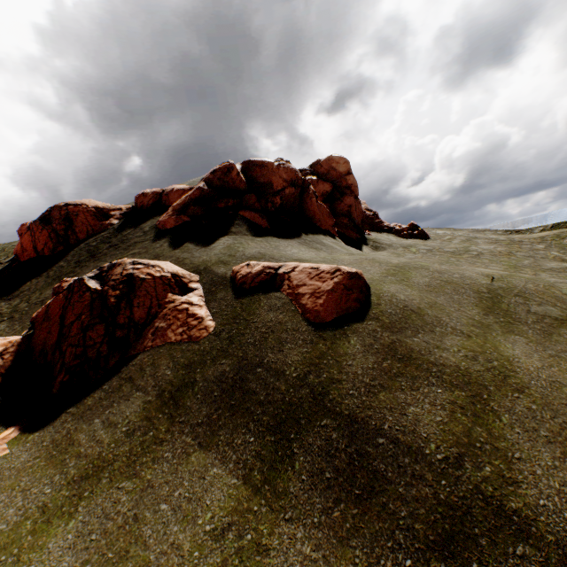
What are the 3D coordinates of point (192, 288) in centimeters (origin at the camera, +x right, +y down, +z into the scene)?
(-346, 19, 1079)

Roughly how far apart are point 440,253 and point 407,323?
15932 millimetres

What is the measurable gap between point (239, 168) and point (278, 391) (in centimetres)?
1602

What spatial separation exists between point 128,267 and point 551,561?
40.6 ft

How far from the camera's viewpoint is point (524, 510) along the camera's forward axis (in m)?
4.40

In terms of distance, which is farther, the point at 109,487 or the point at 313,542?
the point at 109,487

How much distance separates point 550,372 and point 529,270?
575 inches

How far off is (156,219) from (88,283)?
28.6 ft

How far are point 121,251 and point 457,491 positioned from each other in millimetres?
16966

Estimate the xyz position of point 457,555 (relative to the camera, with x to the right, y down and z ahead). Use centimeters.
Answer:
(254, 398, 414)

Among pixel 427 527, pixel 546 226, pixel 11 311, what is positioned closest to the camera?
pixel 427 527

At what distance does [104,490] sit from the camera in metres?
5.67

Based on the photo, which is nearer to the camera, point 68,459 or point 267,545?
point 267,545

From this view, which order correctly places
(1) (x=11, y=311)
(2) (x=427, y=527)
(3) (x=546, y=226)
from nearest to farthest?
(2) (x=427, y=527)
(1) (x=11, y=311)
(3) (x=546, y=226)

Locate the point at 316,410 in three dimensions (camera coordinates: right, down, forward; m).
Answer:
(0.72, 2.77, 6.17)

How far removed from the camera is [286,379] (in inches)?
273

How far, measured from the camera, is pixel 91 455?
6.33m

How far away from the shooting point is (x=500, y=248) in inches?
904

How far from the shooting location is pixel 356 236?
24484 mm

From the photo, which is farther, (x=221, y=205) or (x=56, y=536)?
(x=221, y=205)

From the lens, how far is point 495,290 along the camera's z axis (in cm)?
1103

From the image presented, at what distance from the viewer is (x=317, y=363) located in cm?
714

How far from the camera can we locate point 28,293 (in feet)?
49.2
